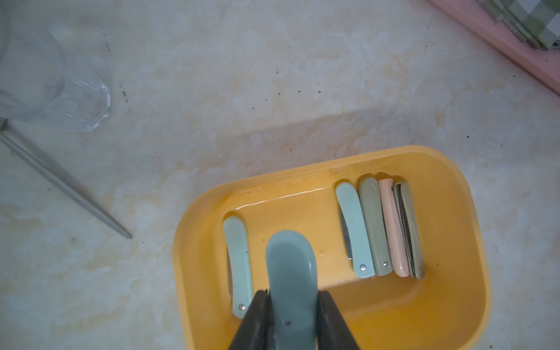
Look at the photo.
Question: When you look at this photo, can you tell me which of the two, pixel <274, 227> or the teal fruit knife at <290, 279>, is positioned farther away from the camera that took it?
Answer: pixel <274, 227>

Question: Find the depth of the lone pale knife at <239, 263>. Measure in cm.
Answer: 18.9

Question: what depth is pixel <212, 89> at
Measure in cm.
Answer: 21.3

